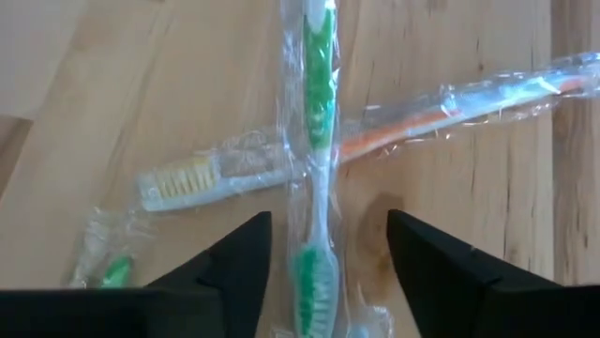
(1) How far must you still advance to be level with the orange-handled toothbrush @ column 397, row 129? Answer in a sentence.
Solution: The orange-handled toothbrush @ column 397, row 129 lies ahead of the gripper tips, along the gripper axis, by 3.1 centimetres.
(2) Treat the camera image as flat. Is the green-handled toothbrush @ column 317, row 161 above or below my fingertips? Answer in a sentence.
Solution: In the camera image, the green-handled toothbrush @ column 317, row 161 is above the fingertips.
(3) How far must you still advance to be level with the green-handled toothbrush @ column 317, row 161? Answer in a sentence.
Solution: The green-handled toothbrush @ column 317, row 161 lies ahead of the gripper tips, along the gripper axis, by 2.0 centimetres.
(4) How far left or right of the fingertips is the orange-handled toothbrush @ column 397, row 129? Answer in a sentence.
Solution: Centering the tool tip on the orange-handled toothbrush @ column 397, row 129 calls for a sideways translation of 2.9 centimetres to the right.
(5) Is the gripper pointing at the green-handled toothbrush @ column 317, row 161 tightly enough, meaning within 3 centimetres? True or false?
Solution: true
